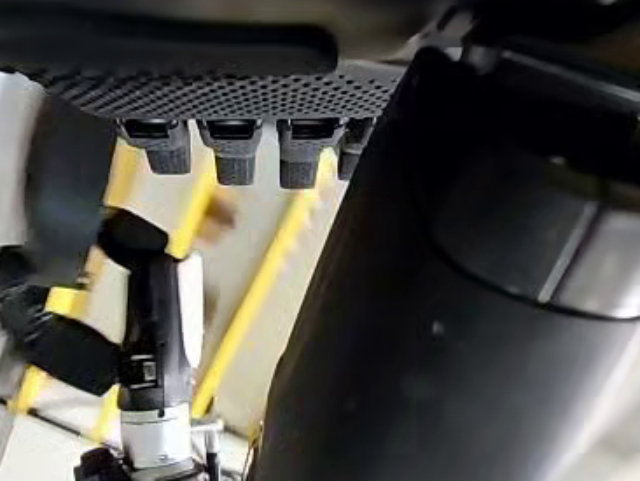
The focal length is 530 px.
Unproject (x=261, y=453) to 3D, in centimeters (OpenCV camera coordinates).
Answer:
(-1.0, 3.6, 9.0)

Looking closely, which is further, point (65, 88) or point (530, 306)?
point (65, 88)

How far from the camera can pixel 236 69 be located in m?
0.063

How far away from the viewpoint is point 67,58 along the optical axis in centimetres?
6.1

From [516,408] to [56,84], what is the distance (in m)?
0.081

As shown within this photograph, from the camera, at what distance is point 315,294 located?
0.242ft

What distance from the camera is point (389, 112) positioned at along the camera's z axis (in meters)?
0.062

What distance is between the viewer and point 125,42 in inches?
2.28

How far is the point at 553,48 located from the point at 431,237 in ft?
0.071

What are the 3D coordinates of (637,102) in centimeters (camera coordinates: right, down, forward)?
(3.1, -1.4, 5.5)

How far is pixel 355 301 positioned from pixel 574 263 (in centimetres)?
2.4

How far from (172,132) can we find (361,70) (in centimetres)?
7.6

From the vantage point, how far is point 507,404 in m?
0.064

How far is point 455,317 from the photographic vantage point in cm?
6.0

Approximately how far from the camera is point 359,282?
65mm

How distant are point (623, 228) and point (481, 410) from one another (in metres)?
0.026

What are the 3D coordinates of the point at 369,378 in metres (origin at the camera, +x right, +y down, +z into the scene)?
(0.006, 0.017, 0.067)

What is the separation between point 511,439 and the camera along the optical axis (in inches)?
2.61
